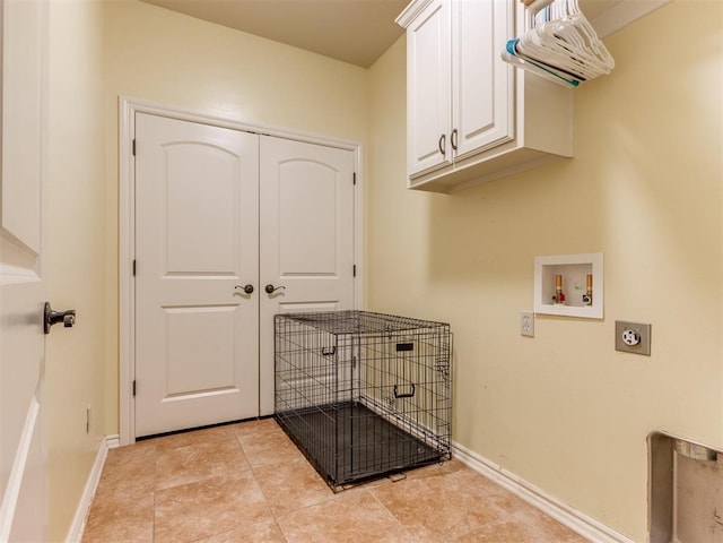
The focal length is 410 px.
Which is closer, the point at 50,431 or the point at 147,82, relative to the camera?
the point at 50,431

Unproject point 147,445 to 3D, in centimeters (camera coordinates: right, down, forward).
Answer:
(-131, 106, 249)

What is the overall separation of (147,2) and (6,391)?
9.79 feet

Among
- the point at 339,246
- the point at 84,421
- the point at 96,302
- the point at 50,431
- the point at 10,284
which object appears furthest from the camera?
the point at 339,246

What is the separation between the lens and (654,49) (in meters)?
1.46

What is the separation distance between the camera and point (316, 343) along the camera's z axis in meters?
3.03

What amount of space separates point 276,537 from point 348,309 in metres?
1.82

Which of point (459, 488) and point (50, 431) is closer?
point (50, 431)

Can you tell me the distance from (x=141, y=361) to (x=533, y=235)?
2409 mm

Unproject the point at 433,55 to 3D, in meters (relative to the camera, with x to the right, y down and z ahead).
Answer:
(0.36, -1.07, 2.02)

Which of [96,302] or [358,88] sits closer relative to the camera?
[96,302]

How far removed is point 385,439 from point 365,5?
272 centimetres

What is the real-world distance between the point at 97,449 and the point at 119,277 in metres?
0.98

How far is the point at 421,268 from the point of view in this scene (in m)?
2.69

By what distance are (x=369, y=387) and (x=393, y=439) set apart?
665mm

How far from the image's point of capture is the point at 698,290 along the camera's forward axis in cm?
134

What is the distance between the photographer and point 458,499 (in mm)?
1894

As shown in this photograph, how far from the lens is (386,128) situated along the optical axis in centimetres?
309

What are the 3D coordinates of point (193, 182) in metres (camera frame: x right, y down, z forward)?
(-1.12, -0.59, 2.72)

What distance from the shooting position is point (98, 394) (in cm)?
225

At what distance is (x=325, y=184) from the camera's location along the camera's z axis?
3.18 metres

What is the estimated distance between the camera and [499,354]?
6.81ft

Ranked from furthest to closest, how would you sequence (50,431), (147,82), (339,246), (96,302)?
(339,246) → (147,82) → (96,302) → (50,431)
